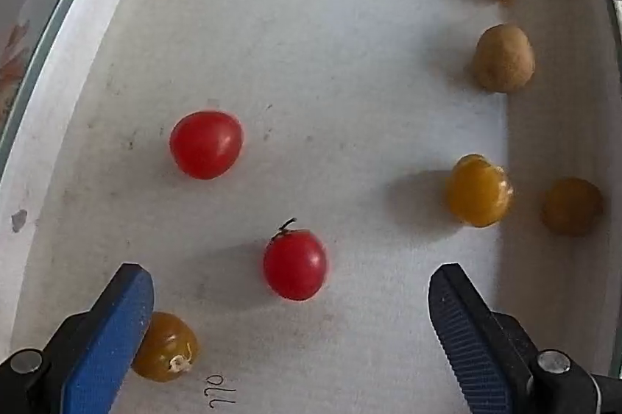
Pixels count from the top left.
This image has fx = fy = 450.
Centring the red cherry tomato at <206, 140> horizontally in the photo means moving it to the right.
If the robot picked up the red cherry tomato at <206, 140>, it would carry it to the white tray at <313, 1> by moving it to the right in the frame.
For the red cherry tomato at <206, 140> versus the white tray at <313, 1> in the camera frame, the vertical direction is down.
